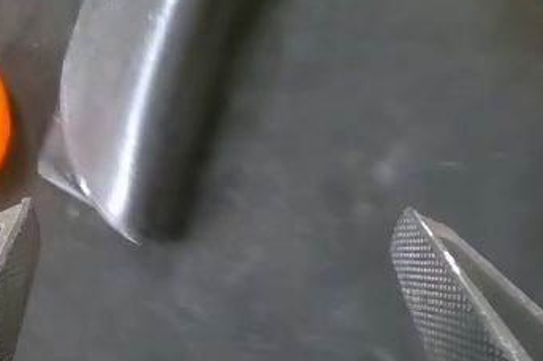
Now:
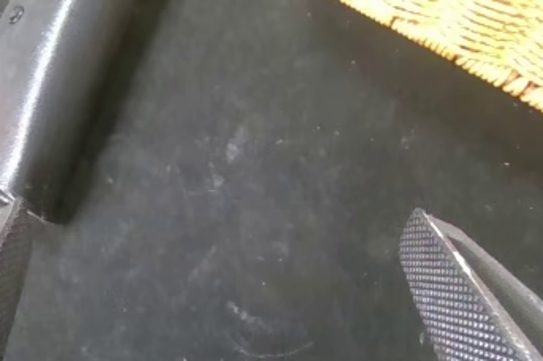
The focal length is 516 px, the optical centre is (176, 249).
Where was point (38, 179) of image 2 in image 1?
[155, 201]
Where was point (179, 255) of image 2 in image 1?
[317, 288]
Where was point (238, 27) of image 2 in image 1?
[398, 2]
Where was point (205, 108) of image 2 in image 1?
[351, 111]
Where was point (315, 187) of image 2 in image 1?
[485, 220]
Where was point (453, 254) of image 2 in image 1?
on the gripper
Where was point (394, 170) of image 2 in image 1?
out of view
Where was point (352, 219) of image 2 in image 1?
[526, 261]
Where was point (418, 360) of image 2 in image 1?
out of view
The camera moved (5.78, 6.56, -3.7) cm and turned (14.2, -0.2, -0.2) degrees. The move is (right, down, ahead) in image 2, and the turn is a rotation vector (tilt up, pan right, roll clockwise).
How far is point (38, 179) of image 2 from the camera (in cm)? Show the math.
In image 1: (155, 201)
Lens distortion: small
With the camera's turn undone = (155, 201) rotated by (-14.2, 0.2, 0.2) degrees = (157, 330)
Parallax in y = 330 − 179 = 151 px
Pixels from centre = 330 − 249 = 81 px
Depth = (focal length × move down − pixels from centre × move ahead) ÷ parallax = (516 × 6.56 − 81 × (-3.7)) ÷ 151 = (3384.96 − (-299.7)) ÷ 151 = 3684.66 ÷ 151 = 24.4 cm
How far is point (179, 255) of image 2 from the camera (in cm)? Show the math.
In image 1: (317, 288)
Lens distortion: small
With the camera's turn undone = (317, 288) rotated by (-14.2, 0.2, 0.2) degrees = (326, 423)
Parallax in y = 423 − 255 = 168 px
Pixels from centre = 423 − 249 = 174 px
Depth = (focal length × move down − pixels from centre × move ahead) ÷ parallax = (516 × 6.56 − 174 × (-3.7)) ÷ 168 = (3384.96 − (-643.8)) ÷ 168 = 4028.76 ÷ 168 = 24.0 cm
